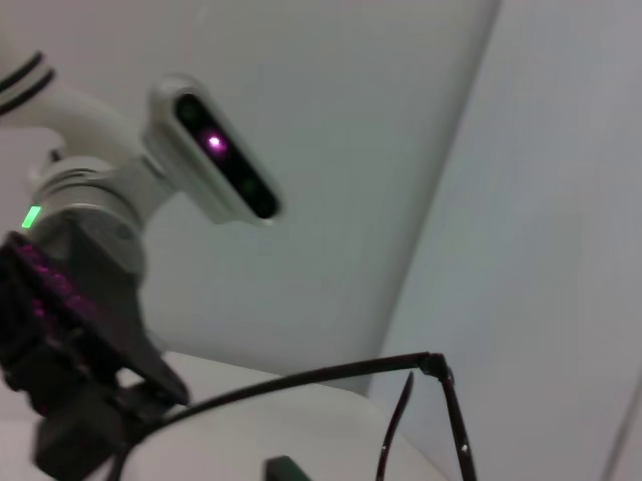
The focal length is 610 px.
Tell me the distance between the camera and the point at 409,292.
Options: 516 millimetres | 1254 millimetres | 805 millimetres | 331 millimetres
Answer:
805 millimetres
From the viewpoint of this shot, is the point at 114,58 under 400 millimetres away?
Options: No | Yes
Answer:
No
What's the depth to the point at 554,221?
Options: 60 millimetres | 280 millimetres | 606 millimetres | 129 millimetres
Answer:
606 millimetres
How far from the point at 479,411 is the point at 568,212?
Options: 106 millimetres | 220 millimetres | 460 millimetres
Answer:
220 millimetres
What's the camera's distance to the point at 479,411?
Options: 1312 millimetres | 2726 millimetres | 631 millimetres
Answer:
631 millimetres
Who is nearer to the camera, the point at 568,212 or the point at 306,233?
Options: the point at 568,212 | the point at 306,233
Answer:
the point at 568,212
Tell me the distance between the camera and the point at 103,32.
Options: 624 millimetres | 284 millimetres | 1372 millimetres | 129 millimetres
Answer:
624 millimetres
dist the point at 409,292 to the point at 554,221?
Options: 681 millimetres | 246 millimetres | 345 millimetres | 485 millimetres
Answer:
246 millimetres
